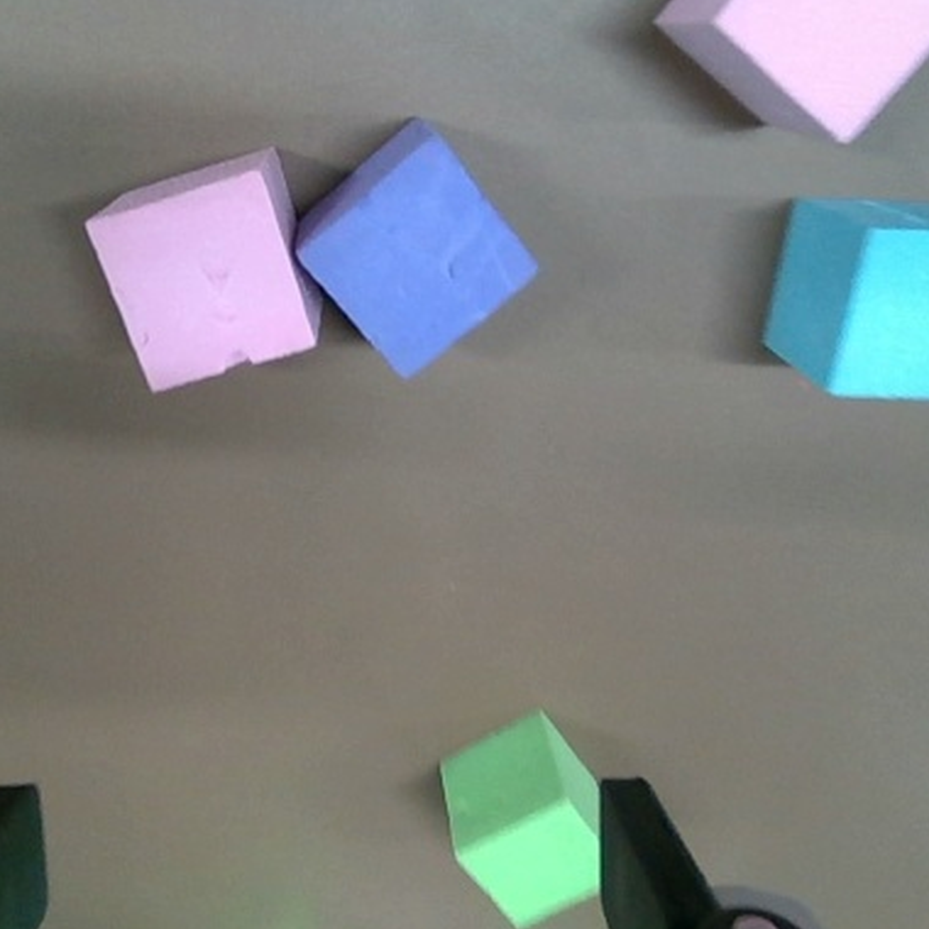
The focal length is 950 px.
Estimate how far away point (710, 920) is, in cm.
11.1
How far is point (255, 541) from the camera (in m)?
0.422
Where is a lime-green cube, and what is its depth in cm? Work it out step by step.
Location: (521, 817)
Endpoints: (485, 738), (569, 906)
Apparent span = √((569 - 485)² + (906 - 738)²) = 188 px
Actual span ≈ 8.5 cm
Distance from the camera = focal length × actual span / apparent span = 950 × 8.5 / 188 = 43.0 cm
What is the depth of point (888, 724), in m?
0.482
